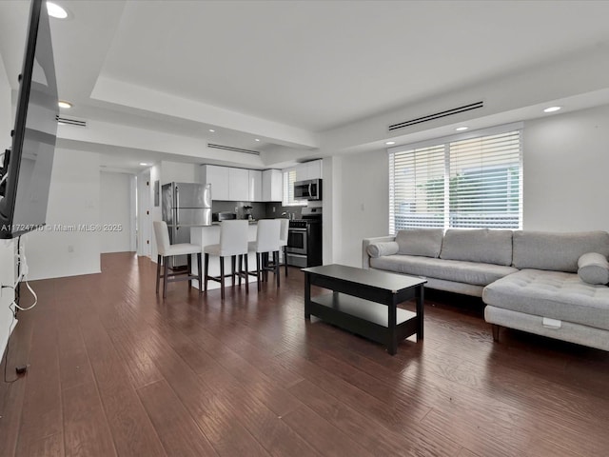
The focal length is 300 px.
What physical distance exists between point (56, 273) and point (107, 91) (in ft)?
12.3

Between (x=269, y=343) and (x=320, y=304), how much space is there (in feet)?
2.21

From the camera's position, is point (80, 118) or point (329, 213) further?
point (329, 213)

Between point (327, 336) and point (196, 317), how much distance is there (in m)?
1.46

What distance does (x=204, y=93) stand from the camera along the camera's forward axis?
356 cm

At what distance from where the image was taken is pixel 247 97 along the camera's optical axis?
12.1 ft

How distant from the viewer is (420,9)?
6.93 ft

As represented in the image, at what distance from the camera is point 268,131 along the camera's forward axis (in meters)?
4.65

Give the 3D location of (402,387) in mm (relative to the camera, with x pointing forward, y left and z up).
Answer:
(1892, -629, -1012)

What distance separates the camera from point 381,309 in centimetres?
282

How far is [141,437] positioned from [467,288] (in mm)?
3238

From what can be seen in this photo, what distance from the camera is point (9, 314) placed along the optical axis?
2.56 meters

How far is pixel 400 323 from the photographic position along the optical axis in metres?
2.45

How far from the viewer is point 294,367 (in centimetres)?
213

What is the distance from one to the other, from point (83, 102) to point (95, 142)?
55.5 inches

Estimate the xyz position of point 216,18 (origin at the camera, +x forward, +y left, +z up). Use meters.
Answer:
(2.20, 0.65, 1.55)

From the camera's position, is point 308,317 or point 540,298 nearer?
point 540,298

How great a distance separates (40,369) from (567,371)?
12.2 feet

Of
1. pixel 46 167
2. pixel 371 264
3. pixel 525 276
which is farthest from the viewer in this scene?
pixel 371 264

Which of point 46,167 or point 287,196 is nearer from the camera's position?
point 46,167

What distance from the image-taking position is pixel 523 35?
2.45 metres

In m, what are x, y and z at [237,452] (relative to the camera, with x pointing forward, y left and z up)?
(1.38, 0.31, -1.04)

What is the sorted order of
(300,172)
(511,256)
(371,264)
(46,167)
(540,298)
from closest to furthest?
1. (46,167)
2. (540,298)
3. (511,256)
4. (371,264)
5. (300,172)
